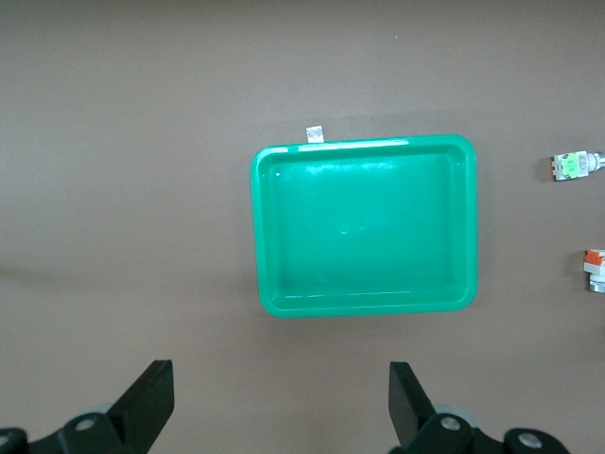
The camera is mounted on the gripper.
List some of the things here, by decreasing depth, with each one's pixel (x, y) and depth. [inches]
1. green plastic tray: [388, 225]; 22.6 in
2. white green electrical connector: [570, 165]; 21.5 in

